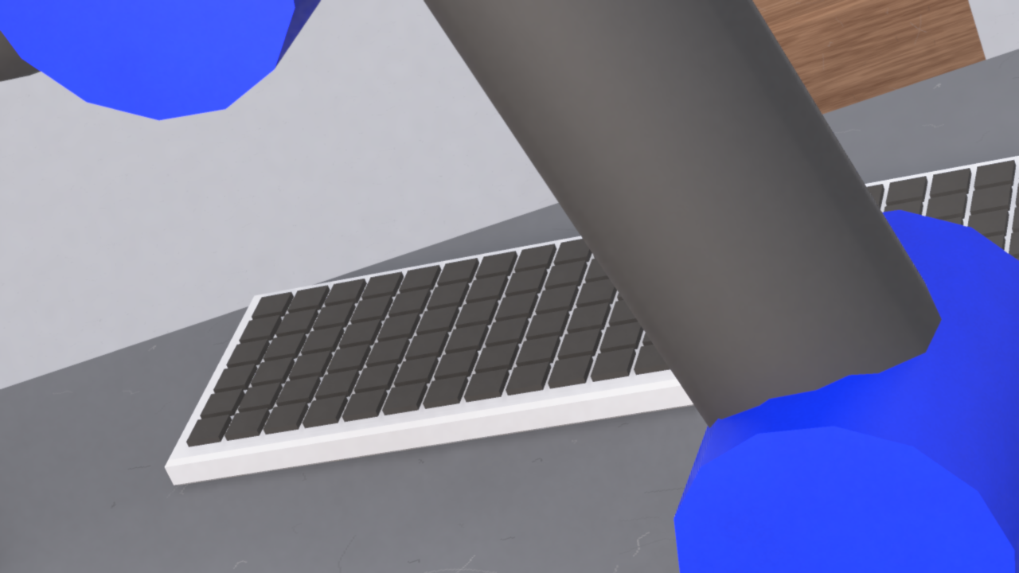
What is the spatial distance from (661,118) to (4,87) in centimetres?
325.5

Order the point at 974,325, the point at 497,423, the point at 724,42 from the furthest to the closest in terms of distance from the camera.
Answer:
the point at 497,423
the point at 974,325
the point at 724,42

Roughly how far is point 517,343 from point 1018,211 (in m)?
0.217

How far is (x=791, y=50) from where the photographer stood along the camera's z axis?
1895mm

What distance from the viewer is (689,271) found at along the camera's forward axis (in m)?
0.642

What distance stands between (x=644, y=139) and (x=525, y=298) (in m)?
0.558

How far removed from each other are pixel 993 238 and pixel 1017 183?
4.5cm

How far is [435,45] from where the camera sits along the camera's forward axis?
11.122 ft

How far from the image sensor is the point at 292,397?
1180 mm

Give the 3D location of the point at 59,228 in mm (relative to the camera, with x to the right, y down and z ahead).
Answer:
(-552, -72, 3328)

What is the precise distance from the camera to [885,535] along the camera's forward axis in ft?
2.144

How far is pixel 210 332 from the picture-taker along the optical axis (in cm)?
129.4

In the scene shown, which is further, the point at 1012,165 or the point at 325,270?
the point at 325,270

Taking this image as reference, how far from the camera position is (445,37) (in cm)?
340.0

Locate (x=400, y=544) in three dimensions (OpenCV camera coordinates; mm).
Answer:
(-44, 103, 1086)

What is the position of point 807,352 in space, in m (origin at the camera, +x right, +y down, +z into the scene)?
(0.071, 0.016, 0.649)

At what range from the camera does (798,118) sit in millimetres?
642

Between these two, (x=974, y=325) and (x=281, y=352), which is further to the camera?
(x=281, y=352)

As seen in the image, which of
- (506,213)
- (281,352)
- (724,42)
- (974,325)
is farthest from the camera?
(506,213)

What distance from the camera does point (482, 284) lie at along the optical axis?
1204 millimetres

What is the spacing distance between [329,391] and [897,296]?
54.3cm

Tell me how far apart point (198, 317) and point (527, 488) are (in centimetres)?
194.5
